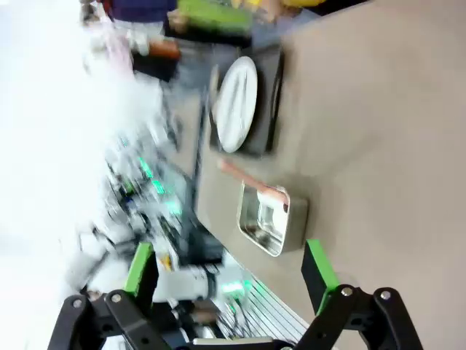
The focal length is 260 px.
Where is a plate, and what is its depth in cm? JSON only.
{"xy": [238, 90], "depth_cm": 77.5}
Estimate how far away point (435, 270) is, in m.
0.243
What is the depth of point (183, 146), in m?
2.299
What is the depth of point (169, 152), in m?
2.811
